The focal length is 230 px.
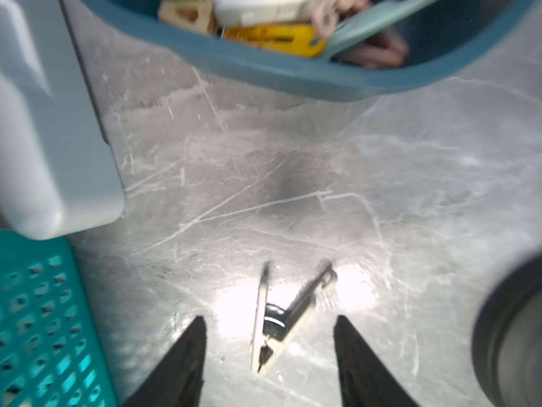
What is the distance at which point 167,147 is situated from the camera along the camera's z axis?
5.68 inches

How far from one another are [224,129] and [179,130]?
0.029 m

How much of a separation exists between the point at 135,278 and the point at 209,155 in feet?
0.311

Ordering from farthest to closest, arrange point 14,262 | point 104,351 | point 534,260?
point 104,351, point 534,260, point 14,262

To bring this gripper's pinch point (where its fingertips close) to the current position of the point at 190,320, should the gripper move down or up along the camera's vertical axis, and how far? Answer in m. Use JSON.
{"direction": "down", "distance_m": 0.026}

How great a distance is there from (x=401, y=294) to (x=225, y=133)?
0.479ft

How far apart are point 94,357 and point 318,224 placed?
170 millimetres

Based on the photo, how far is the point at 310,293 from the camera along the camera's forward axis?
15.1cm

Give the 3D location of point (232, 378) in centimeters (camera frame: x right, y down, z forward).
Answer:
(-2.7, 11.5, 16.3)

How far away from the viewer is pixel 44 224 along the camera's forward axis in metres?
0.109

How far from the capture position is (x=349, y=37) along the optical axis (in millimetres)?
100

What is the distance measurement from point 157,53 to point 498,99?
0.201m

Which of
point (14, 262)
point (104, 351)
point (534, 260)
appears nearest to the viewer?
point (14, 262)

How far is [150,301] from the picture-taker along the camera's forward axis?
0.159 metres

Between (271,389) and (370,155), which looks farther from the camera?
(271,389)

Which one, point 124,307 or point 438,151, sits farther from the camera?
point 124,307

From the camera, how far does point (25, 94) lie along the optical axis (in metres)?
0.104

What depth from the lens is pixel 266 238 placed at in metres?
0.148

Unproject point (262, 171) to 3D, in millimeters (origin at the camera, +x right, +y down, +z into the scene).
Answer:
(-5, -19, 142)

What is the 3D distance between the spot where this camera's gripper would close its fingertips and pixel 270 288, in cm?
5.6

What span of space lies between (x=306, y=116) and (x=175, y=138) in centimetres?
8.2

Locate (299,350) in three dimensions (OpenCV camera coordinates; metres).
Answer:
(0.020, 0.093, 0.157)

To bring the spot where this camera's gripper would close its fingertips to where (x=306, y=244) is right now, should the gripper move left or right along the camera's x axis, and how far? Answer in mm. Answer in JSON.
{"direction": "right", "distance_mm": 23}

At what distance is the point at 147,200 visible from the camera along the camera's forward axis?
0.491 feet

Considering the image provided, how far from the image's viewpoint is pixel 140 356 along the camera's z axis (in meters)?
0.166

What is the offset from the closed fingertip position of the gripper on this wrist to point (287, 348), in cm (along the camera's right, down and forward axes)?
(1.1, 4.3, 6.1)

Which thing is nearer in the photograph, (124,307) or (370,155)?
(370,155)
